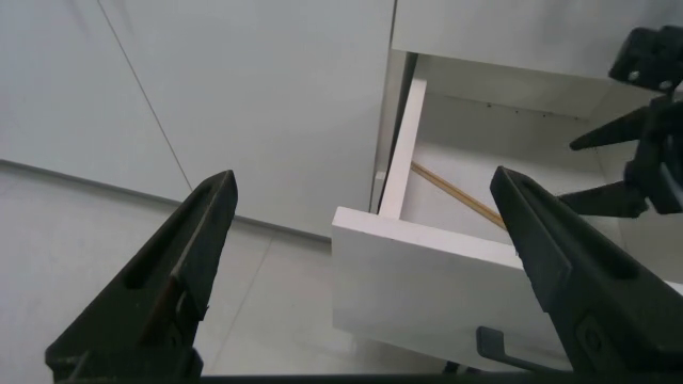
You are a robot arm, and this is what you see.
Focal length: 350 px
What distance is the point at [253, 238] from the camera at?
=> Roughly 78.1 cm
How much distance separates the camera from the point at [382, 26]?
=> Roughly 34.9 cm
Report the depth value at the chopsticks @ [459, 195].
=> Roughly 46.7 cm
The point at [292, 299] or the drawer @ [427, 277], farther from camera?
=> The point at [292, 299]
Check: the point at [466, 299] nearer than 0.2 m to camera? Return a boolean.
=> False
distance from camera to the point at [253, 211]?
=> Roughly 66.9 cm
